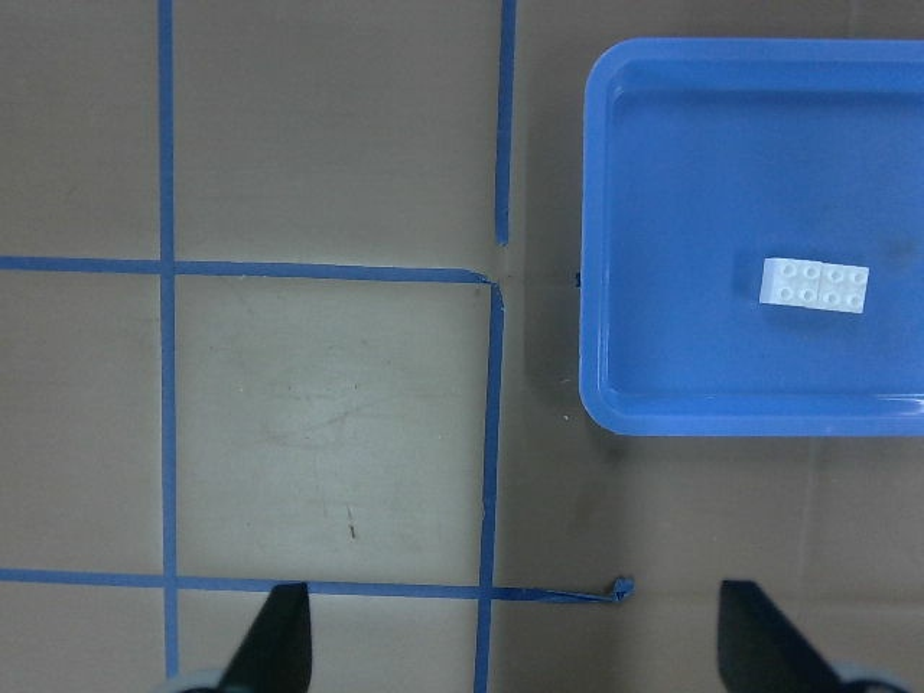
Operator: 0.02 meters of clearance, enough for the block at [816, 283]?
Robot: Nope.
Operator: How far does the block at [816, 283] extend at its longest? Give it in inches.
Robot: Approx. 2.7 inches.
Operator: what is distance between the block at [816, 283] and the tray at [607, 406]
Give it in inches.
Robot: Approx. 6.6 inches.
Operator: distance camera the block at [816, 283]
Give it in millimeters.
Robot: Approx. 463 millimeters.
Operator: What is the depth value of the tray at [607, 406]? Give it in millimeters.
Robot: Approx. 463 millimeters.
